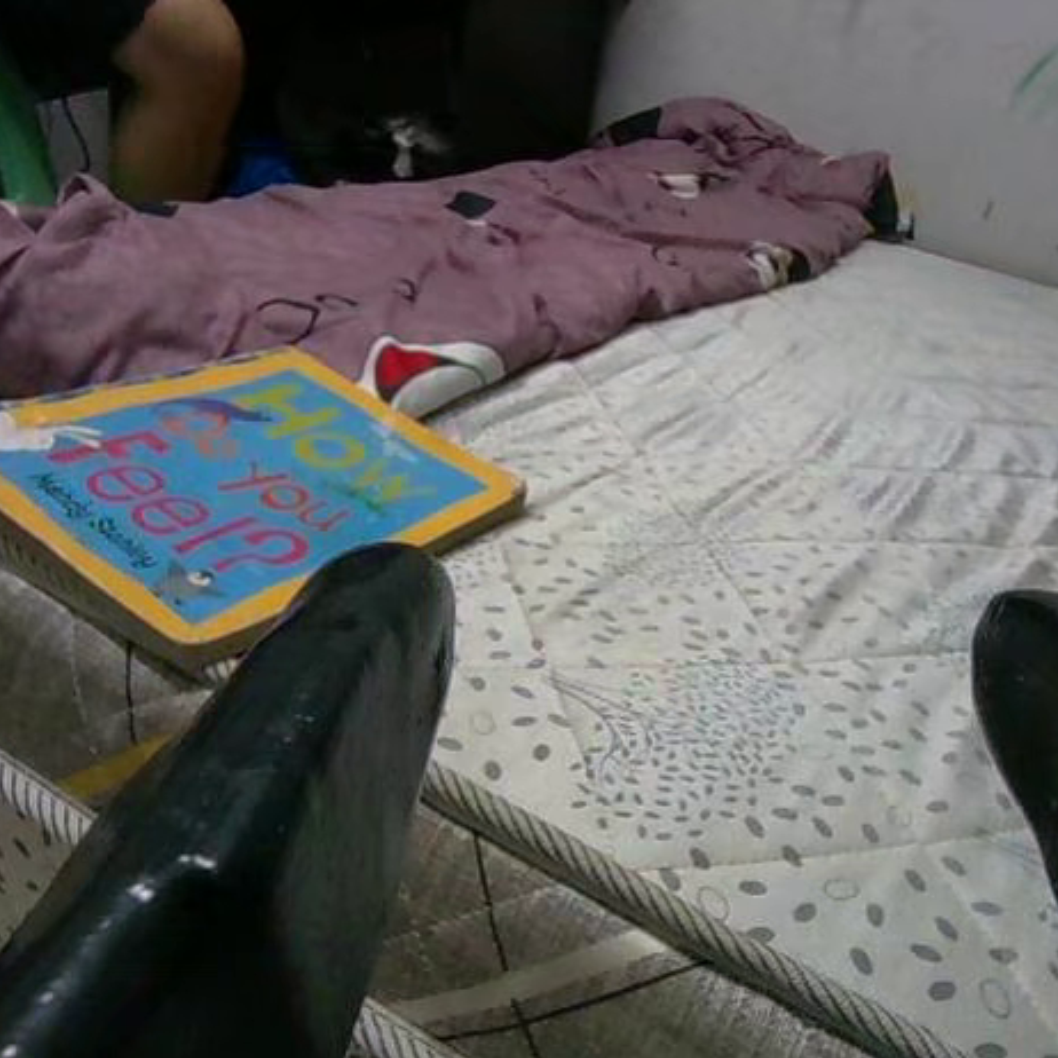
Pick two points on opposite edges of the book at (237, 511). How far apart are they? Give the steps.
True size: about 20.5 cm
Endpoints: (0, 556), (495, 464)
Size in the image = sqrt((495 - 0)^2 + (556 - 464)^2) = 503 px
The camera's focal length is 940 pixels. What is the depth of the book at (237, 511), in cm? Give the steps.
Distance = focal length * true size / size in the image = 940 * 20.5 / 503 = 38.3 cm
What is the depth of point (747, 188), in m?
1.296
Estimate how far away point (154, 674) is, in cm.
31.3
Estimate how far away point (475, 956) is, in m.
0.268
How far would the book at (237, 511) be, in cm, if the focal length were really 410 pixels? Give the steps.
Distance = focal length * true size / size in the image = 410 * 20.5 / 503 = 16.7 cm
